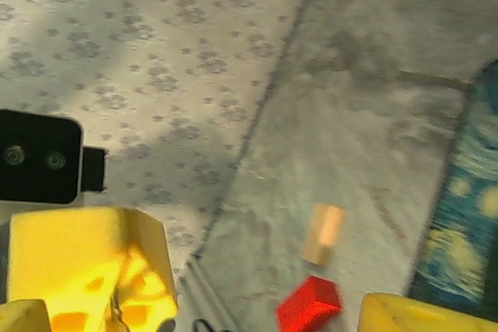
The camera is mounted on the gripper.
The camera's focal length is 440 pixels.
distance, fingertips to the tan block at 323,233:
363 millimetres.
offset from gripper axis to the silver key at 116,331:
Left 24 millimetres, down 26 millimetres.
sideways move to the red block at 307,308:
Right 95 millimetres.
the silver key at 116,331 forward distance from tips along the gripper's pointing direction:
20 millimetres.
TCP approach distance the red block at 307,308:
223 millimetres.
